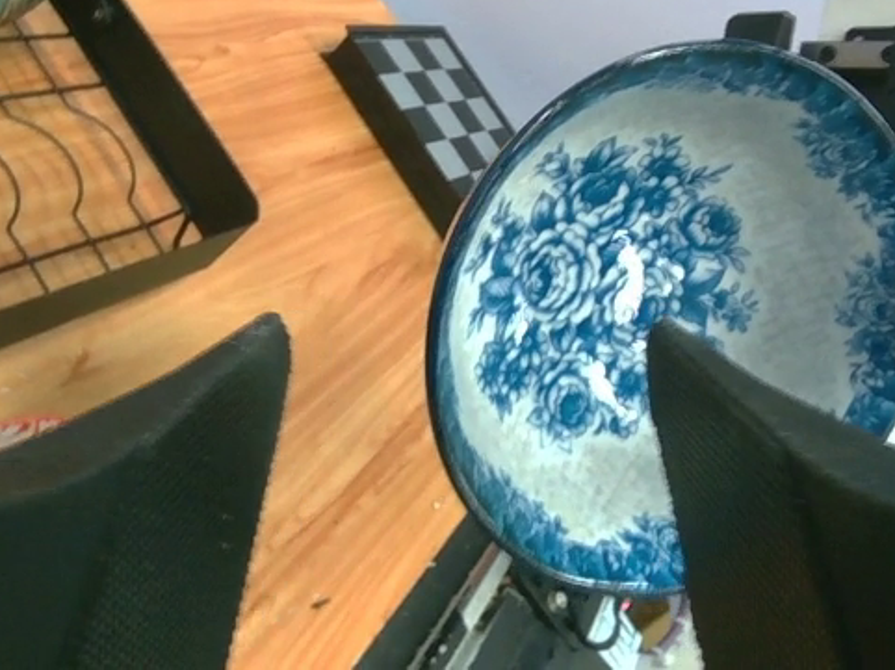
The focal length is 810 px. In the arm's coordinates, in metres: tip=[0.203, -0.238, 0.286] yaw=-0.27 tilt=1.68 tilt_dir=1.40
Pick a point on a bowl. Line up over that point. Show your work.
Bowl: at (699, 201)
Going straight down, the gripper lands at: (454, 340)
Error right in the picture: about 0.041 m
Error up in the picture: about 0.043 m
Picture right, in the arm's axes = (cos(yaw), sin(yaw)) = (cos(-0.27), sin(-0.27)) = (0.964, -0.267)
Picture up, in the arm's axes = (-sin(yaw), cos(yaw)) = (0.267, 0.964)
Move = error right * picture right + error up * picture up = 0.041 * (0.964, -0.267) + 0.043 * (0.267, 0.964) = (0.051, 0.031) m
Goal = tip + move = (0.203, -0.238) + (0.051, 0.031) = (0.254, -0.207) m
Distance to move = sqrt(0.051^2 + 0.031^2) = 0.060 m
Lined up before the move (within 0.02 m)? 0.060 >= 0.02, so no
